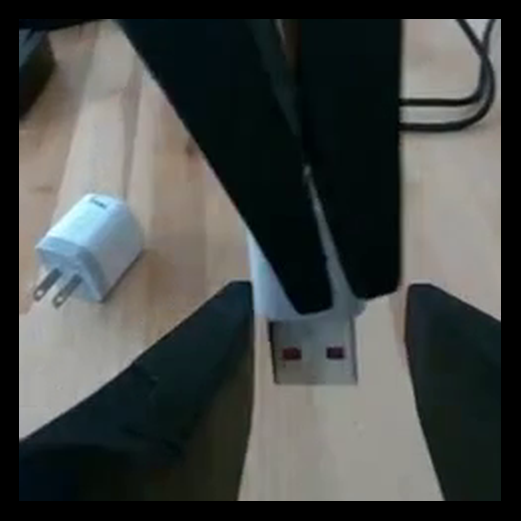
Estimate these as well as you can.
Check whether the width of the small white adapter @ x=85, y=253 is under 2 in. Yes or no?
yes
